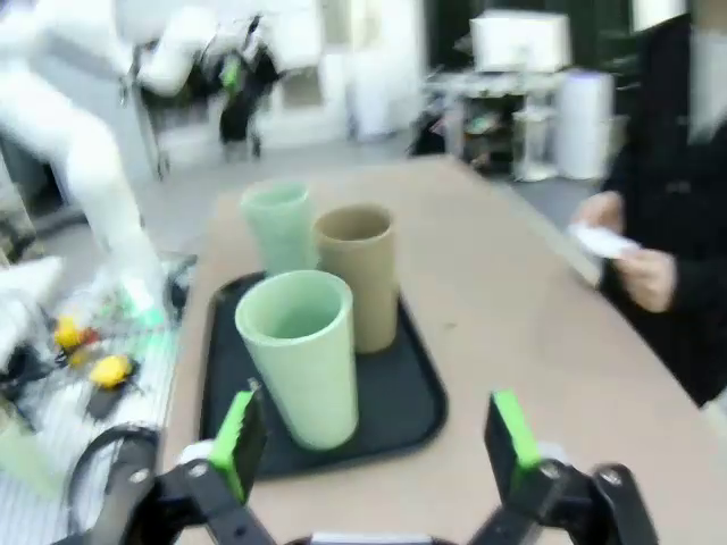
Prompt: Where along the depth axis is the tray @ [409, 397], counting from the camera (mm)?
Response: Depth: 425 millimeters.

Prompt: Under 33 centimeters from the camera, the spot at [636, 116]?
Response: Nope.

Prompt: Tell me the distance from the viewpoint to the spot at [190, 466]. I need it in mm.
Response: Around 95 millimeters.

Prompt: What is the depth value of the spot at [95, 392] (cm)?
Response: The spot at [95, 392] sits about 62.0 centimeters away.

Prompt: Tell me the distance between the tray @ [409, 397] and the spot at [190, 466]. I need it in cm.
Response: Just about 35.0 centimeters.

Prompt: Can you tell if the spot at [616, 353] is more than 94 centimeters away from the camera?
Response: Nope.

